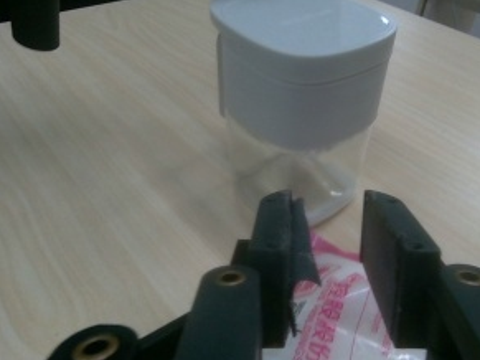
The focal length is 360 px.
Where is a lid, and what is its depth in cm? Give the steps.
Location: (310, 40)
Edges: (223, 40), (393, 40)
Apparent size = 393 − 223 = 170 px
True size ≈ 7.8 cm
Distance = focal length × true size ÷ apparent size = 360 × 7.8 ÷ 170 = 16.5 cm
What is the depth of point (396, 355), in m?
0.124
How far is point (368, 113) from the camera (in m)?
0.181
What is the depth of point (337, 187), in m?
0.215
